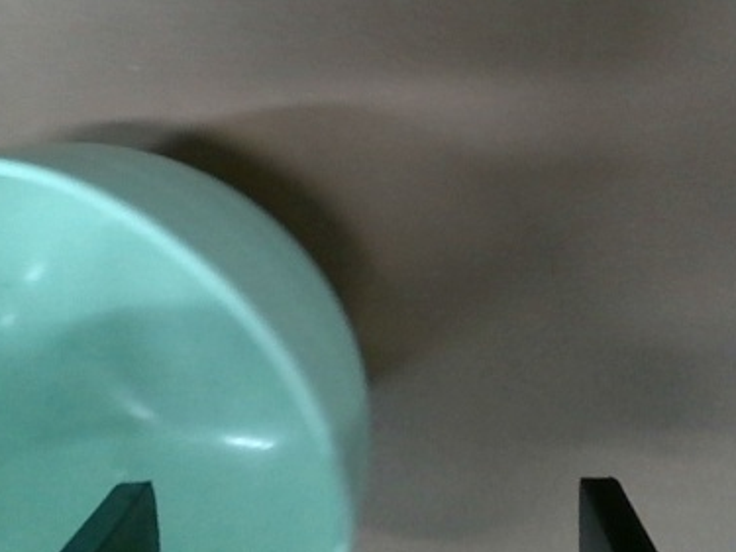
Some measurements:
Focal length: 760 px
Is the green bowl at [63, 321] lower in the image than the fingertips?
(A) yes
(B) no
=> B
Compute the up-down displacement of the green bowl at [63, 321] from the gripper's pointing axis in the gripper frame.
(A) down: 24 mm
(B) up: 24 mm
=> B
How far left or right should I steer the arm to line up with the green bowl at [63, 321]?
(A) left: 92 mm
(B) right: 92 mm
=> A
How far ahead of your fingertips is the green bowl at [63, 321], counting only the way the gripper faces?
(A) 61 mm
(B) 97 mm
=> A
